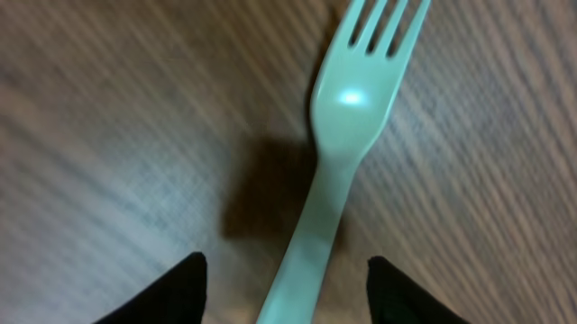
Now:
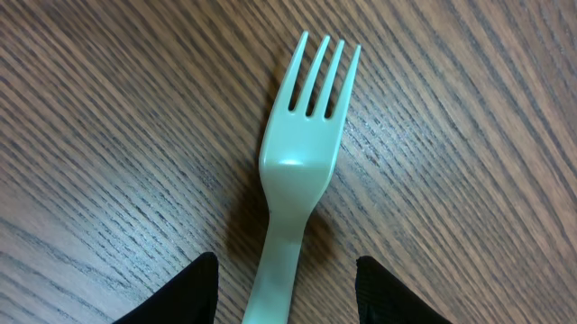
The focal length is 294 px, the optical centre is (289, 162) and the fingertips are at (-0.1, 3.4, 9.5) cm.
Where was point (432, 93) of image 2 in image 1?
[505, 38]
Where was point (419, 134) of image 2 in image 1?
[484, 85]
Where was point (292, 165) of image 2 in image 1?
[346, 104]
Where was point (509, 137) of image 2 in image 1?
out of view
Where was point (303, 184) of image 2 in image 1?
[356, 126]
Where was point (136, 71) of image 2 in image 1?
out of view
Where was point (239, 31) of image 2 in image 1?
out of view
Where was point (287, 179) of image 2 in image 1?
[340, 118]
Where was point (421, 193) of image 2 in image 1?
[477, 151]
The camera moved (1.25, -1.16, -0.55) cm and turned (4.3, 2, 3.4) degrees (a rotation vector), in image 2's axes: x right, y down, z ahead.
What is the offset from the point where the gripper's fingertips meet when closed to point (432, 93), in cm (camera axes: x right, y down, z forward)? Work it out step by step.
Match in image 1: (505, 38)
Lens distortion: small
Without the rotation = (505, 38) rotated by (-4.3, -2, -3.4) degrees = (477, 54)
Disparity in x = 477 - 432 = 45 px
Pixels from centre = 477 - 289 = 188 px
Depth = (focal length * move right - pixels from centre * move ahead) / disparity = (294 * 1.25 - 188 * (-0.55)) / 45 = (367.5 - (-103.4)) / 45 = 470.9 / 45 = 10.5 cm
Right of the camera = (x - centre x) * depth / focal length = (432 - 289) * 10.5 / 294 = 5.1 cm
Down from the camera = (y - centre y) * depth / focal length = (93 - 162) * 10.5 / 294 = -2.5 cm
Offset = (right, down, depth) - fingertips = (5.1, -2.5, 10.5) - (-0.1, 3.4, 9.5) = (5.2, -5.9, 1.0) cm
Between the fingers? no
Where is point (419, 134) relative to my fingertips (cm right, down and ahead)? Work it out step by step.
Match in image 1: (484, 85)
Lens distortion: small
Without the rotation = (484, 85) rotated by (-4.3, -2, -3.4) degrees = (462, 99)
Disparity in x = 462 - 419 = 43 px
Pixels from centre = 462 - 289 = 173 px
Depth = (focal length * move right - pixels from centre * move ahead) / disparity = (294 * 1.25 - 173 * (-0.55)) / 43 = (367.5 - (-95.15)) / 43 = 462.65 / 43 = 10.8 cm
Right of the camera = (x - centre x) * depth / focal length = (419 - 289) * 10.8 / 294 = 4.8 cm
Down from the camera = (y - centre y) * depth / focal length = (134 - 162) * 10.8 / 294 = -1.0 cm
Offset = (right, down, depth) - fingertips = (4.8, -1.0, 10.8) - (-0.1, 3.4, 9.5) = (4.9, -4.4, 1.3) cm
Between the fingers? no
